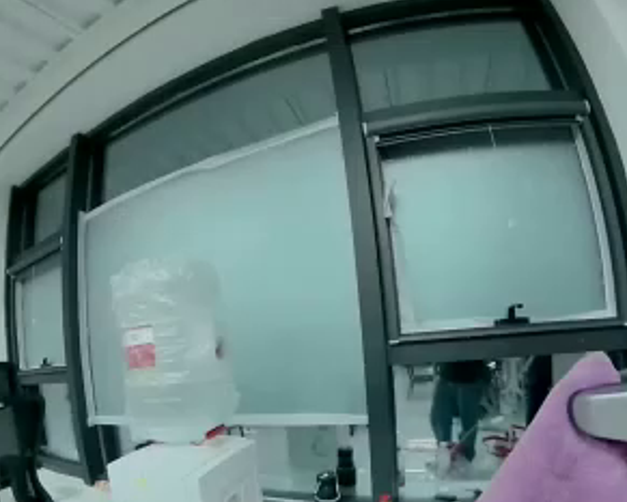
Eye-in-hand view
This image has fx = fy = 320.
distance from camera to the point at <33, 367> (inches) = 69.3
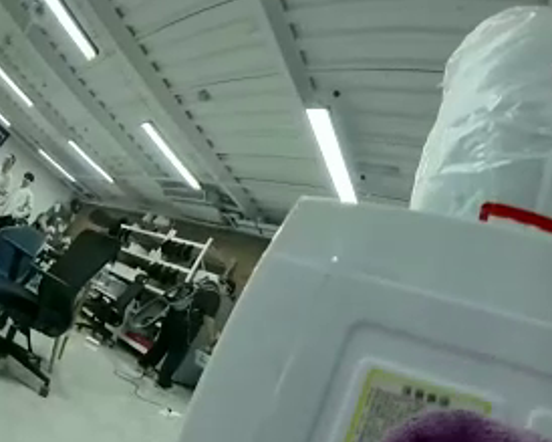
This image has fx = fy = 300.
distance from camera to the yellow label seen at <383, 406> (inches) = 4.2
